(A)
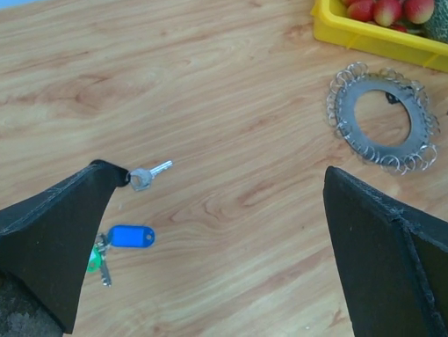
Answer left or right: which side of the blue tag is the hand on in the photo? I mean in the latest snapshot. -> Right.
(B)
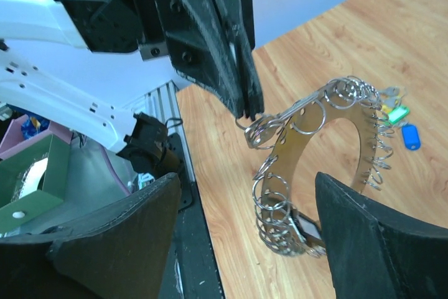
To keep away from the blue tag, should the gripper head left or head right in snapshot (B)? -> Left.
